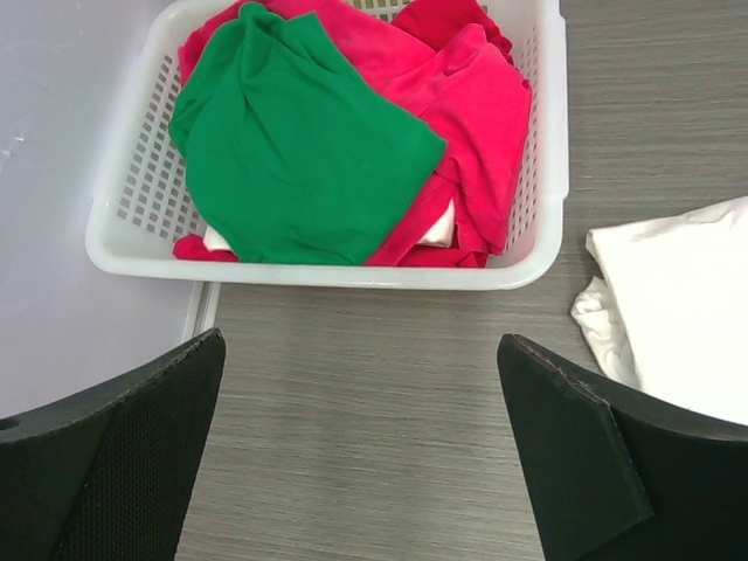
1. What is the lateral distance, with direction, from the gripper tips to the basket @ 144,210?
19.2 cm left
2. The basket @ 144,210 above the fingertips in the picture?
yes
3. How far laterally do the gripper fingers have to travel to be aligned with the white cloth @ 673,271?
21.4 cm right
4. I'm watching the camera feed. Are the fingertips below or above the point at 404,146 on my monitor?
below
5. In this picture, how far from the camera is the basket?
39.0 cm
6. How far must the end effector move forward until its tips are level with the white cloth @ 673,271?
12.6 cm
